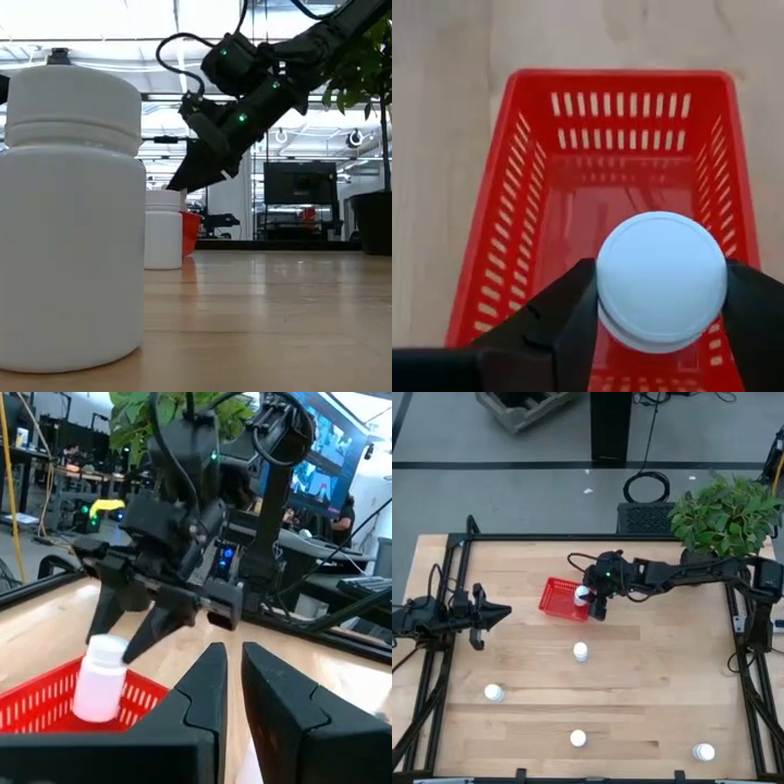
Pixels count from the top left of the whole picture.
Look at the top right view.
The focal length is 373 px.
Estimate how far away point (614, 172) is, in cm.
22.2
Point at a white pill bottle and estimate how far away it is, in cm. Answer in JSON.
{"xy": [662, 277], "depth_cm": 9.6}
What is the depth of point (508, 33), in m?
0.28
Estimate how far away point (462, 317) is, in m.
0.13
